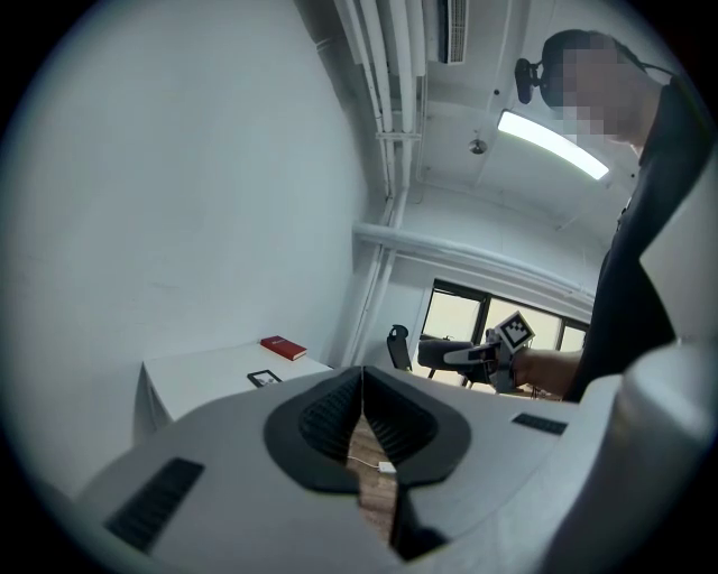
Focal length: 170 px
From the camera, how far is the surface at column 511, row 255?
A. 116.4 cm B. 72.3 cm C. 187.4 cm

C. 187.4 cm

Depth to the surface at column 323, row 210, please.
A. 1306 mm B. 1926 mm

A. 1306 mm

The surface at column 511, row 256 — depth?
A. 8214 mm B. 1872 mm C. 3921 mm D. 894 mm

B. 1872 mm

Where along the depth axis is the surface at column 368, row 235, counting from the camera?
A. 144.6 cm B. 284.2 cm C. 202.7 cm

C. 202.7 cm

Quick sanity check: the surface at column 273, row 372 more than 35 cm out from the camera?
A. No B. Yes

B. Yes

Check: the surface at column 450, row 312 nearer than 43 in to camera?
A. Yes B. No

B. No

